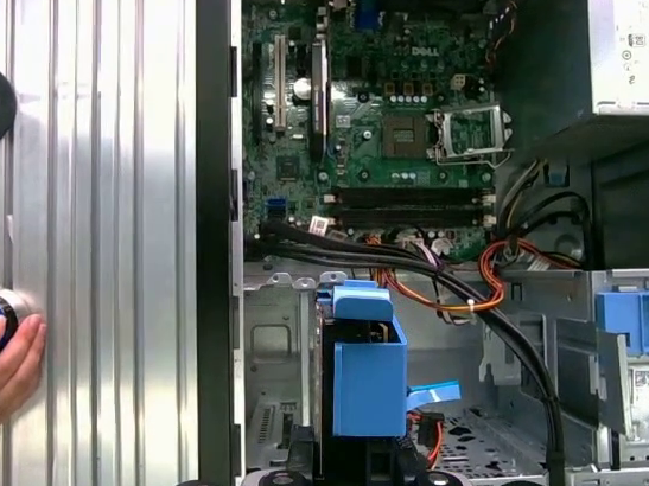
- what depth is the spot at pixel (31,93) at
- 0.444 metres
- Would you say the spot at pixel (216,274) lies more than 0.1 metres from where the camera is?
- Yes
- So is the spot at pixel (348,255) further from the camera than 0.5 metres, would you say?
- No
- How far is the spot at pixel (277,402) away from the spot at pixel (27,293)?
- 0.253 metres
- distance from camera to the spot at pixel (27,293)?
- 0.432 metres
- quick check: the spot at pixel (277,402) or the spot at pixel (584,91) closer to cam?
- The spot at pixel (584,91)
